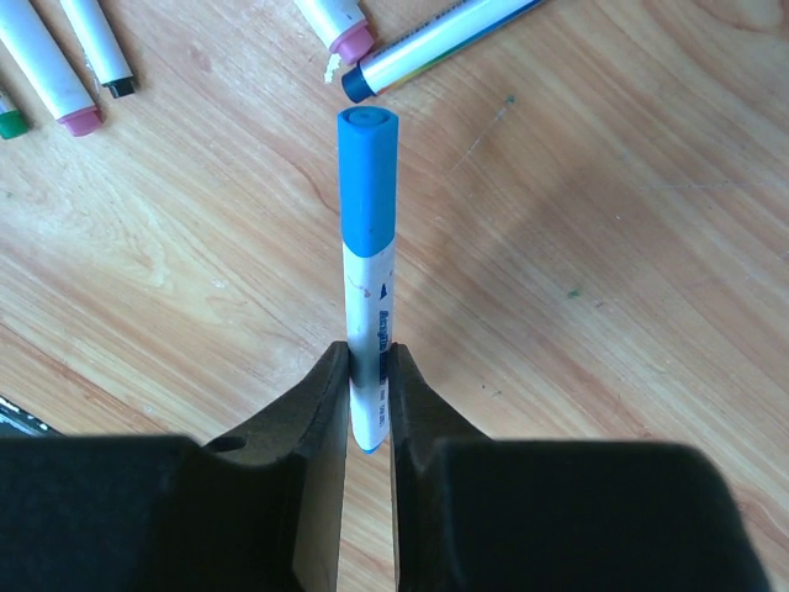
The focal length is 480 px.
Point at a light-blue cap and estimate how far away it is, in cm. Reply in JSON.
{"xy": [365, 128], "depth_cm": 8.9}
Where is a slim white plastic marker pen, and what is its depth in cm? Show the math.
Position in the image: (26, 36)
Endpoints: (27, 78), (63, 55)
Apparent span = sqrt((63 - 27)^2 + (78 - 55)^2) = 43 px
Physical span ≈ 1.3 cm
Depth = focal length * physical span / apparent span = 480 * 1.3 / 43 = 14.5 cm
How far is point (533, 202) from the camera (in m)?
0.15
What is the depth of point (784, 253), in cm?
13.8
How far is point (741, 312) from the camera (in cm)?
15.0
